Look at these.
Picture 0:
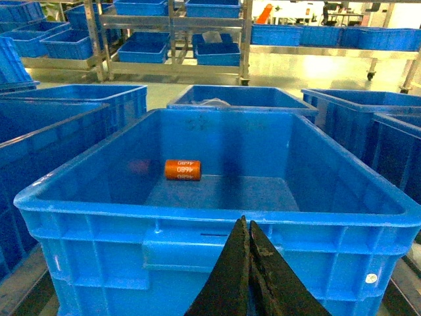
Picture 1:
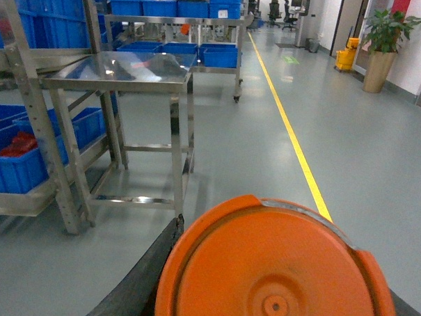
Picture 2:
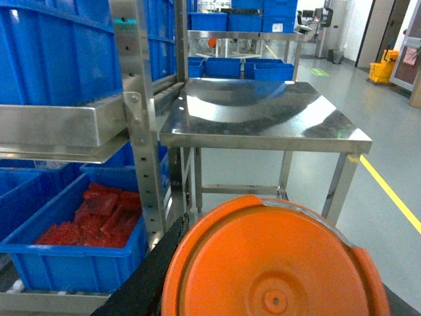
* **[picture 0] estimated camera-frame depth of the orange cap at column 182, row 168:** 0.588 m
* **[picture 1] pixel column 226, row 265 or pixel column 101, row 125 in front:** pixel column 226, row 265
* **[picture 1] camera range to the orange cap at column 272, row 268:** 0.068 m
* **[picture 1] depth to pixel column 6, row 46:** 0.948 m
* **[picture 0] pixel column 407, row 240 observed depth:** 0.199 m
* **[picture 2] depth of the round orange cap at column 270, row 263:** 0.068 m
